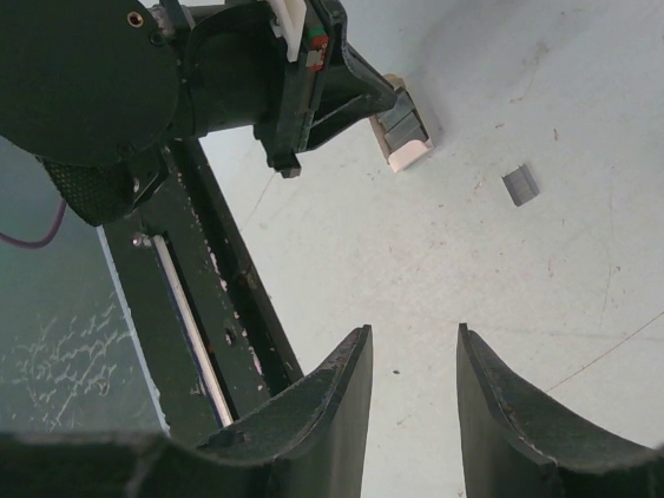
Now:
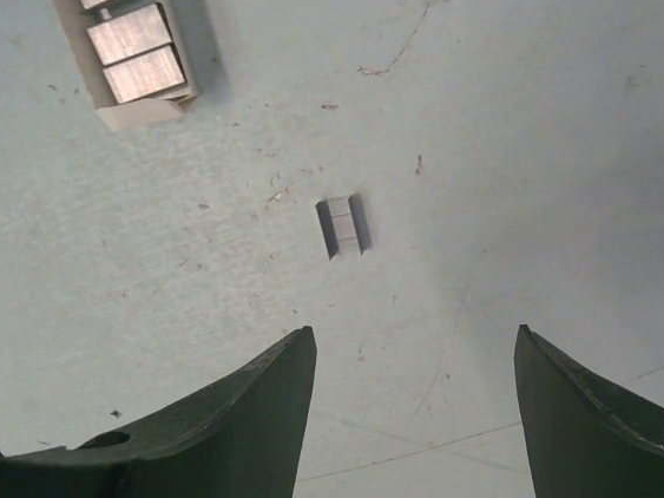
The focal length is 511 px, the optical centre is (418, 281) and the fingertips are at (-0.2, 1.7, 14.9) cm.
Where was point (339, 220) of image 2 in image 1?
[517, 183]
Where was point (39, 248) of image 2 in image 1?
[358, 264]
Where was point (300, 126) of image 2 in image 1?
[486, 142]
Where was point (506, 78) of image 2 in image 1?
[591, 69]
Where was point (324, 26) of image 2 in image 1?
[490, 90]
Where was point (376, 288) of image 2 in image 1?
[549, 218]
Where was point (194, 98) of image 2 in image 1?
[431, 147]
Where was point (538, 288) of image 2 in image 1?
[659, 179]
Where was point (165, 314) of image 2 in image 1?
[424, 284]
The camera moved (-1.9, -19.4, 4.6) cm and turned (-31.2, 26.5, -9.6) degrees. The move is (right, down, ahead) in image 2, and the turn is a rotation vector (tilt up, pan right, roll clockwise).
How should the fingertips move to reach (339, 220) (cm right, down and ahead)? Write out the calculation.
In image 1: (517, 183)
Lens distortion: small
Corrected for the turn = (517, 183) rotated by (31.2, -26.5, 9.6) degrees = (314, -184)
Parallax in y = -184 - 220 = -404 px
Pixels from centre = -184 - 281 = -465 px
Depth = (focal length * move down - pixels from centre * move ahead) / parallax = (511 * (-19.4) - (-465) * 4.6) / (-404) = (-9913.4 - (-2139)) / (-404) = -7774.4 / (-404) = 19.2 cm
Right of the camera = (x - centre x) * depth / focal length = (339 - 418) * 19.2 / 511 = -3.0 cm
Down from the camera = (y - centre y) * depth / focal length = (220 - 281) * 19.2 / 511 = -2.3 cm
From the fingertips = (right, down, depth) - fingertips = (-3.0, -2.3, 19.2) - (-0.2, 1.7, 14.9) = (-2.8, -4.0, 4.3) cm
If I closed now, would that point be between the fingertips? no
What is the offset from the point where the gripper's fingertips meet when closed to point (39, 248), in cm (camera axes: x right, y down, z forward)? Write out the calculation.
In image 1: (358, 264)
Lens distortion: small
Corrected for the turn = (358, 264) rotated by (31.2, -26.5, 9.6) degrees = (66, -141)
Parallax in y = -141 - 248 = -389 px
Pixels from centre = -141 - 281 = -422 px
Depth = (focal length * move down - pixels from centre * move ahead) / parallax = (511 * (-19.4) - (-422) * 4.6) / (-389) = (-9913.4 - (-1941.2)) / (-389) = -7972.2 / (-389) = 20.5 cm
Right of the camera: about -15.4 cm
Down from the camera: about -1.3 cm
From the fingertips = (right, down, depth) - fingertips = (-15.4, -1.3, 20.5) - (-0.2, 1.7, 14.9) = (-15.2, -3.0, 5.6) cm
If I closed now, would that point be between the fingertips? no
